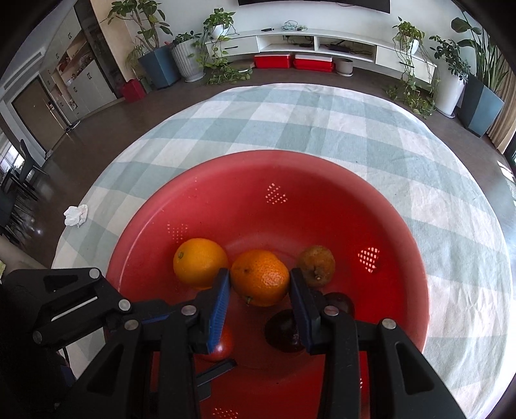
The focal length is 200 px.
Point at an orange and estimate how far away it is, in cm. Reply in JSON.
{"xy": [260, 278], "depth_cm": 10.5}
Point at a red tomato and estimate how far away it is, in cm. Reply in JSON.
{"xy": [223, 352], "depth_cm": 10.4}
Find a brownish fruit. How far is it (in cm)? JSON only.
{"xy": [316, 262], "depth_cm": 12.4}
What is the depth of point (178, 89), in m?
1.620
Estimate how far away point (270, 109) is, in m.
0.260
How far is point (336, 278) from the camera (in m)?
0.131
